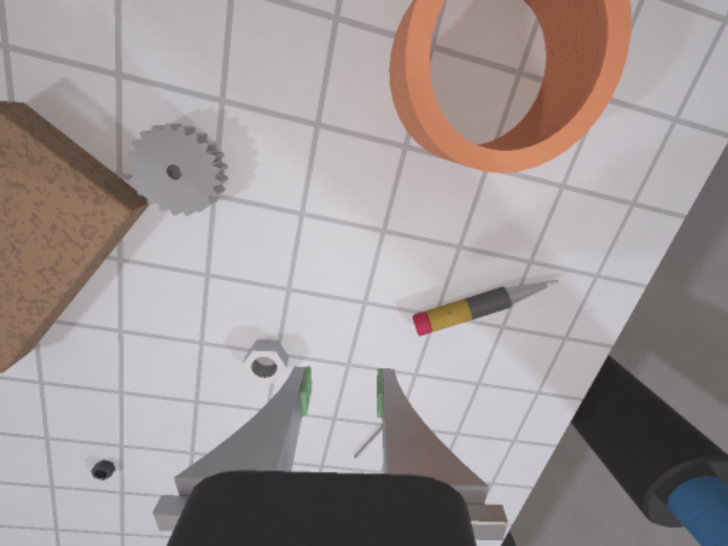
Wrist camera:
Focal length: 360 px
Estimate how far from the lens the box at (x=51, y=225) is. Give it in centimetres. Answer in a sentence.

From the lens, the box at (x=51, y=225) is about 18.7 centimetres away.

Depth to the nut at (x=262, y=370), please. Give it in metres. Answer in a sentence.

Measured from the camera, the nut at (x=262, y=370) is 0.251 metres away.

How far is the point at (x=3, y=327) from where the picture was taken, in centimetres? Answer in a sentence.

The point at (x=3, y=327) appears at a camera distance of 20.6 centimetres.

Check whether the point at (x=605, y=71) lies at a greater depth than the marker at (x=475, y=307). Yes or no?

no

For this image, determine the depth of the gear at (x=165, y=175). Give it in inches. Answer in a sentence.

Along the camera's viewing axis, the gear at (x=165, y=175) is 7.4 inches out.

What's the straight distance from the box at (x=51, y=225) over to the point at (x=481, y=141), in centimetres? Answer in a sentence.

The point at (x=481, y=141) lies at a distance from the box at (x=51, y=225) of about 23.5 centimetres.

